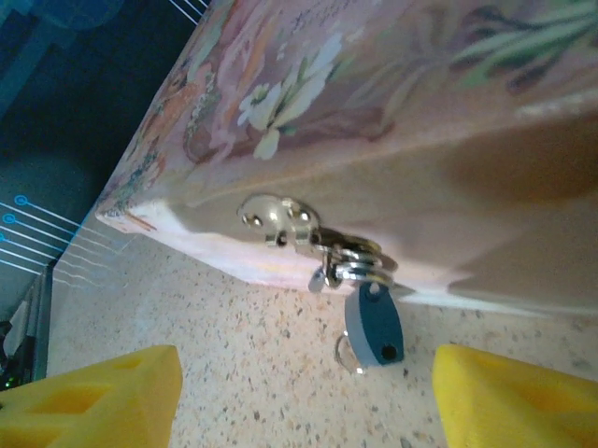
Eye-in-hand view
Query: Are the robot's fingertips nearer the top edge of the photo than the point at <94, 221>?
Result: no
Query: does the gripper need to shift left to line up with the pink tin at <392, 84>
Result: no
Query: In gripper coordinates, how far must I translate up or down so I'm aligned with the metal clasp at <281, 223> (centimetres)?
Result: 4 centimetres up
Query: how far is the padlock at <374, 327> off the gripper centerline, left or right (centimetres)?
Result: 2 centimetres right
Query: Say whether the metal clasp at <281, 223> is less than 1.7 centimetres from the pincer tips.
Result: no
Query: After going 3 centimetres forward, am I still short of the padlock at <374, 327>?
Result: no
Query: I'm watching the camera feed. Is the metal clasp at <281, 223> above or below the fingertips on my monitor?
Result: above
